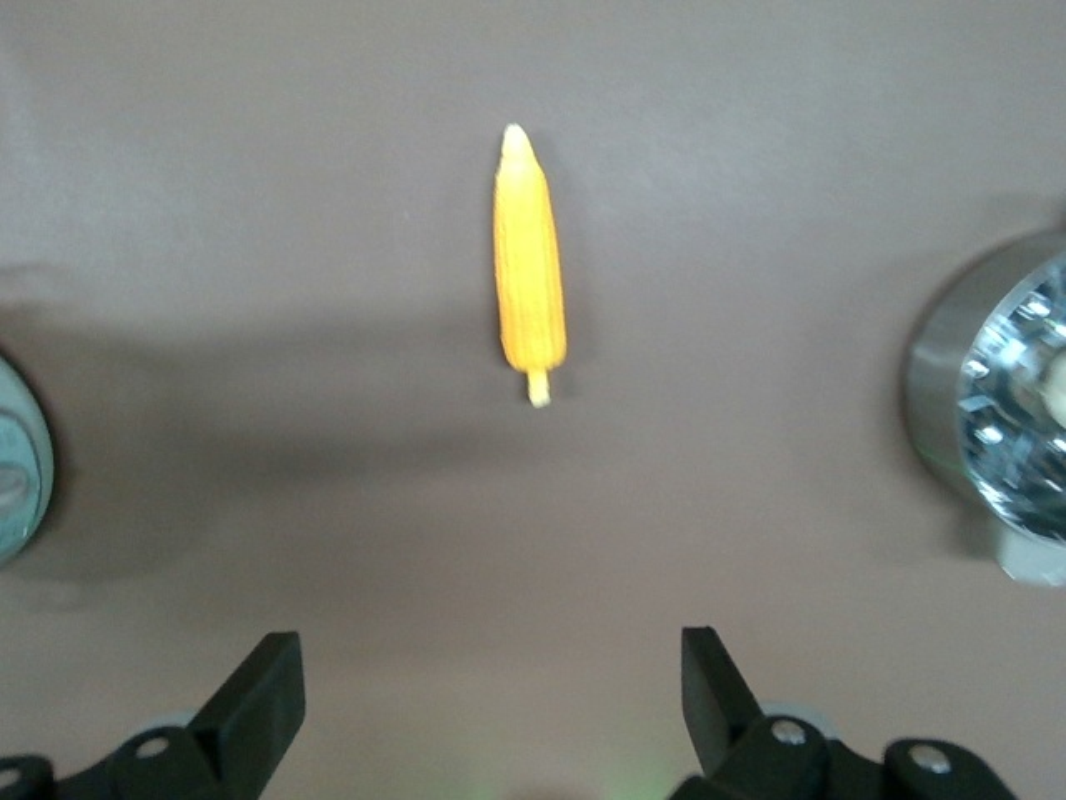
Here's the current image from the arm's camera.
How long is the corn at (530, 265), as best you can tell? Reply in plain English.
My estimate is 0.216 meters.
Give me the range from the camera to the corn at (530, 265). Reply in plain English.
It's 0.481 meters away.
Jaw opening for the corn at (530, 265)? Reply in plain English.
I'd say 0.051 meters.
